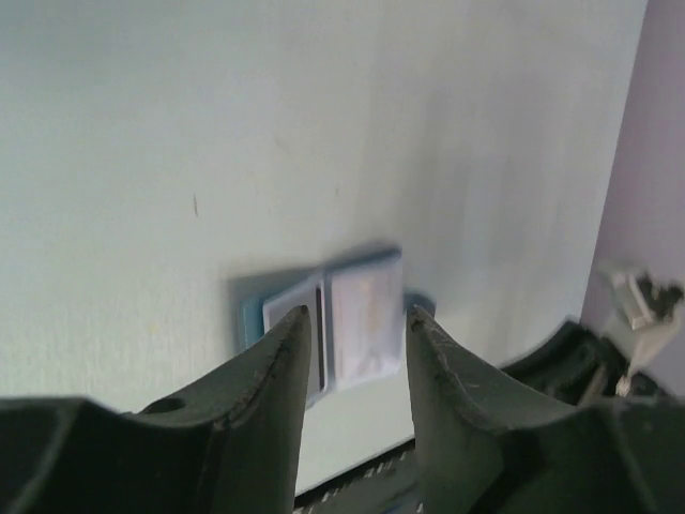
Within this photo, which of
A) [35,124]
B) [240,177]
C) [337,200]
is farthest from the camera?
[337,200]

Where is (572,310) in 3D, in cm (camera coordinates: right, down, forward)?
(34.9, 8.0, 68.0)

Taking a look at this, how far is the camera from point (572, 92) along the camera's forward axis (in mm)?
526

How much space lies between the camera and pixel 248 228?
11.51 inches

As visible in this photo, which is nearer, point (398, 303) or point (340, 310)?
point (340, 310)

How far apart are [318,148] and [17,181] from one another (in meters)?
0.17

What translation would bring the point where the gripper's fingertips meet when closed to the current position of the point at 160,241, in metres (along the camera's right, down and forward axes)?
(-0.105, -0.027, 0.109)

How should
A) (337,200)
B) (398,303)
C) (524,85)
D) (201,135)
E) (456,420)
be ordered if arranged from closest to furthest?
(456,420), (201,135), (337,200), (398,303), (524,85)

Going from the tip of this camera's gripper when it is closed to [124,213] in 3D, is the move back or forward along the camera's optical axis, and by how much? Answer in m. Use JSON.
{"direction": "forward", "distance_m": 0.093}

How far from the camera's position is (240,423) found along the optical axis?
2.41 inches

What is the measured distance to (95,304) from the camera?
24.3cm

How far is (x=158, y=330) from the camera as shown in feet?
0.88

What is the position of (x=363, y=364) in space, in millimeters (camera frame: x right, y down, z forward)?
(17, 85, 363)

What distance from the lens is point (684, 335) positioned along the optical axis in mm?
655

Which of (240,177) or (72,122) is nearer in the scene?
(72,122)

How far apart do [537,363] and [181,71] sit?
11.84 inches

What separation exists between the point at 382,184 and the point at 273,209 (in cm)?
9.9

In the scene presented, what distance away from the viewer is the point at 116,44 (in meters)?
0.22

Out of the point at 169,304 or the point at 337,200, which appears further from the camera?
the point at 337,200

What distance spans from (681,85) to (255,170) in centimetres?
66.4

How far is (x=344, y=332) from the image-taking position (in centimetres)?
34.7

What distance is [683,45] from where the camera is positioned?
622mm

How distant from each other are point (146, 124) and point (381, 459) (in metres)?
0.36

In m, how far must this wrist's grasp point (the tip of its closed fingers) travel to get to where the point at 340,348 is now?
0.21

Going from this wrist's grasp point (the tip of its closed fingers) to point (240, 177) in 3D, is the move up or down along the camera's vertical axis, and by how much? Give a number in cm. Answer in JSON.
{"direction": "up", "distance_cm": 6.6}

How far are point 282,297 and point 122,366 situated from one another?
100 mm

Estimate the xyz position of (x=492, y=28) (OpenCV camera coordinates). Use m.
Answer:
(0.135, -0.205, 0.405)
